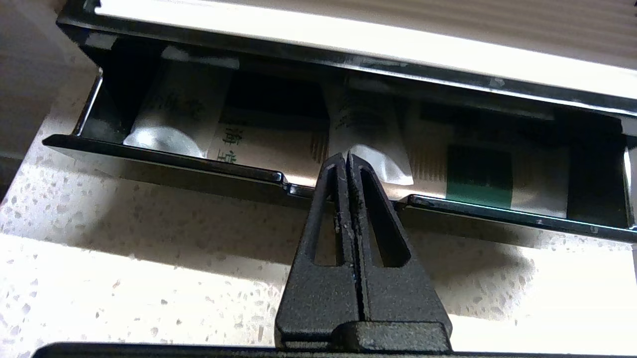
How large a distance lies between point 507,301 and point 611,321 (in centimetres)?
4.6

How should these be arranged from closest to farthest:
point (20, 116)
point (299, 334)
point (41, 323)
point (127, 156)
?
point (299, 334), point (127, 156), point (41, 323), point (20, 116)

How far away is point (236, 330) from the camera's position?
135 mm

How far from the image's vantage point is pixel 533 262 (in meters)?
0.147

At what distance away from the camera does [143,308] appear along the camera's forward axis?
13.6 cm

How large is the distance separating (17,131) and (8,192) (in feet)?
0.102

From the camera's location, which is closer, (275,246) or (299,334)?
(299,334)

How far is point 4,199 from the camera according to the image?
0.147 meters

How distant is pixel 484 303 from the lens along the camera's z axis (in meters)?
0.141

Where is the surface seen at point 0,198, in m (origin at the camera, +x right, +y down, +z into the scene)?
(-0.146, 0.007, 0.147)

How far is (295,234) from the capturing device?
147 mm

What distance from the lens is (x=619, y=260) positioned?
14.9 cm

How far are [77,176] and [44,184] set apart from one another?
0.015 metres

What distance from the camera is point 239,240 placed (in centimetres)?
14.4

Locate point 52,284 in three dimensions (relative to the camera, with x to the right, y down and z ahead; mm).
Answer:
(-115, 44, 138)

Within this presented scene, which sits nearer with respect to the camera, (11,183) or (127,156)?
(127,156)

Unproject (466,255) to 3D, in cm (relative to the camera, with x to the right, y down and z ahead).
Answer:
(6.8, 3.3, 14.7)

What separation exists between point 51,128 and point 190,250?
9.5 centimetres

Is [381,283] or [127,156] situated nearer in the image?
[381,283]

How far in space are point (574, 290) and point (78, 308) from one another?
0.217 m

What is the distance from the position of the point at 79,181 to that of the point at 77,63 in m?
0.065

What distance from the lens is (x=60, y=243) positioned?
0.142m

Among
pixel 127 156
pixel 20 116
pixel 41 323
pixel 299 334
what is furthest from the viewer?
pixel 20 116
